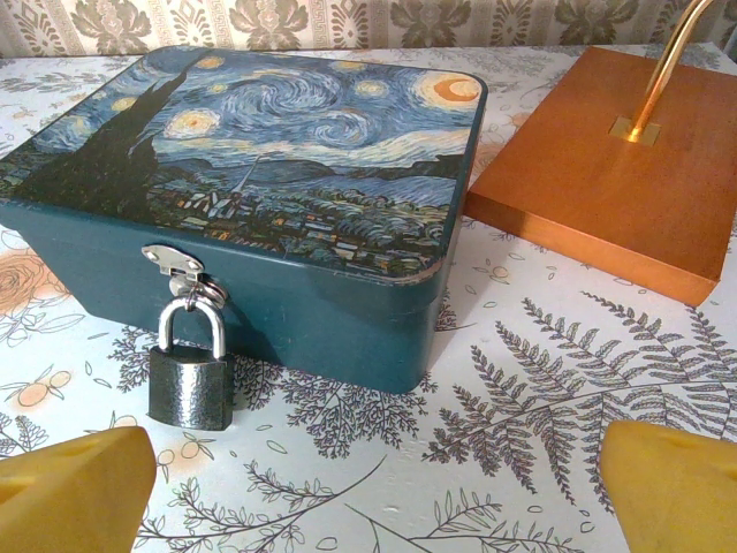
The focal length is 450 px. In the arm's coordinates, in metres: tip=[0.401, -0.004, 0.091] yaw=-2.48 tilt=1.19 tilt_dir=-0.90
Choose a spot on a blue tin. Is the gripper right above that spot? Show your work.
Blue tin: pixel (276, 138)
Where the gripper would land: (384, 538)
Offset right in the image ~ -0.036 m
Offset up in the image ~ 0.119 m
Image right, in the arm's axes = (cos(yaw), sin(yaw)) = (cos(-2.48), sin(-2.48)) = (-0.789, -0.614)
Image up, in the arm's axes = (-sin(yaw), cos(yaw)) = (0.614, -0.789)
Move = offset right * image right + offset up * image up = -0.036 * (-0.789, -0.614) + 0.119 * (0.614, -0.789) = (0.101, -0.072) m
Goal = tip + move = (0.401, -0.004) + (0.101, -0.072) = (0.502, -0.076) m
Length of the move = sqrt(0.101**2 + (-0.072)**2) = 0.124 m
Lined up (within 0.02 m)? 0.124 >= 0.02, so no
